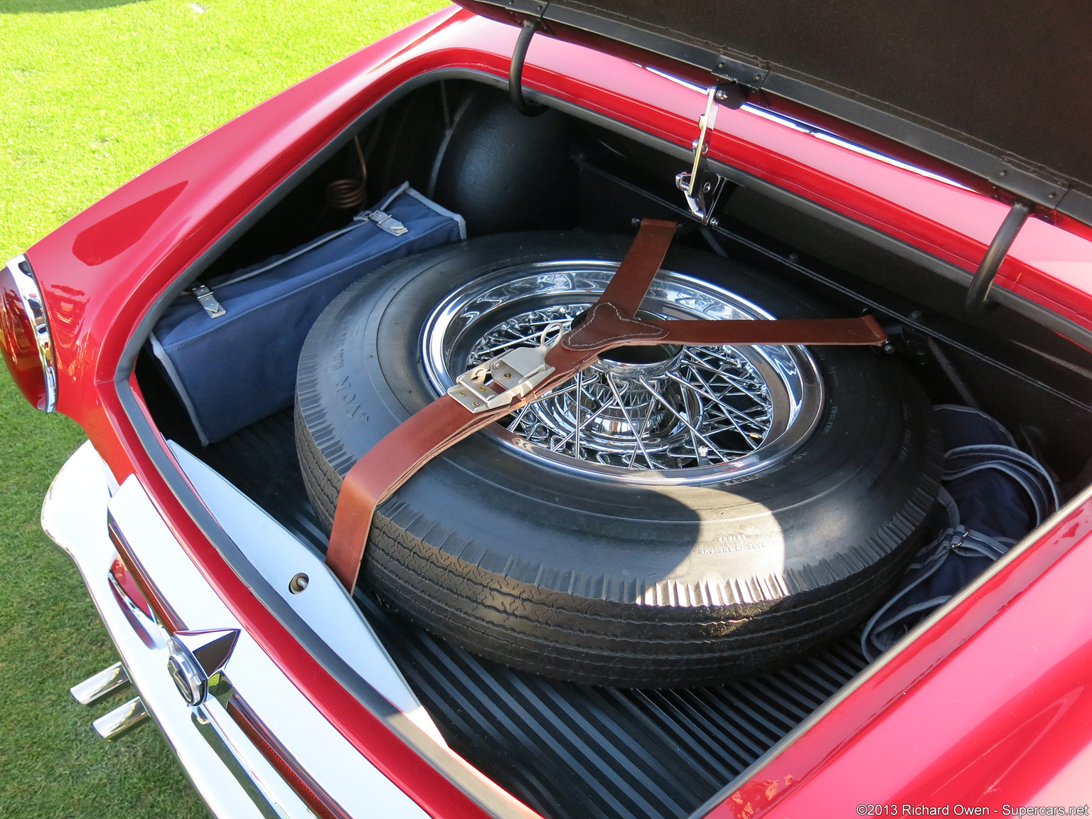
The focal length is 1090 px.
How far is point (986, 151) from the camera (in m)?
0.95
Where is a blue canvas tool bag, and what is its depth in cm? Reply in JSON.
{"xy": [281, 311], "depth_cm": 125.7}
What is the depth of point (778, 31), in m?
0.99
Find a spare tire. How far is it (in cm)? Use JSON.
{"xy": [641, 482], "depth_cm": 104.5}
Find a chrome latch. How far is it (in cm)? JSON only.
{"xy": [698, 175], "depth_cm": 120.8}
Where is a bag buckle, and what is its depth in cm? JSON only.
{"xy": [507, 374], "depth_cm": 108.6}
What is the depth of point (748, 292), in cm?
130.1
